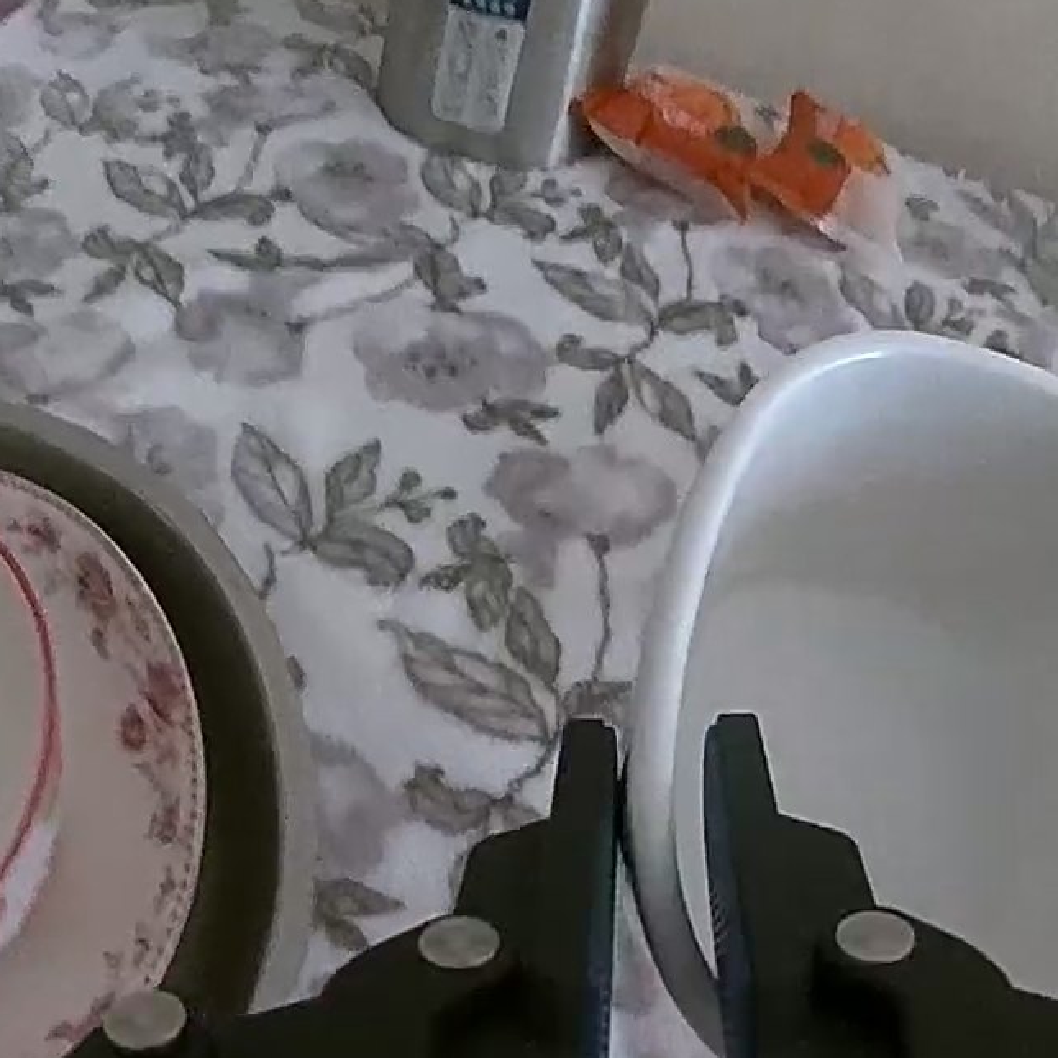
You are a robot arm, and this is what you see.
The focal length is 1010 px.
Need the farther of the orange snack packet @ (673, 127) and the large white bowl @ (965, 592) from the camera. The orange snack packet
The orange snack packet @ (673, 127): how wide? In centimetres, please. 8.0 cm
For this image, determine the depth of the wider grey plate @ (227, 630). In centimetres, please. 22.3 cm
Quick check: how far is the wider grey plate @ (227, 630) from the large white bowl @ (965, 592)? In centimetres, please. 16.5 cm
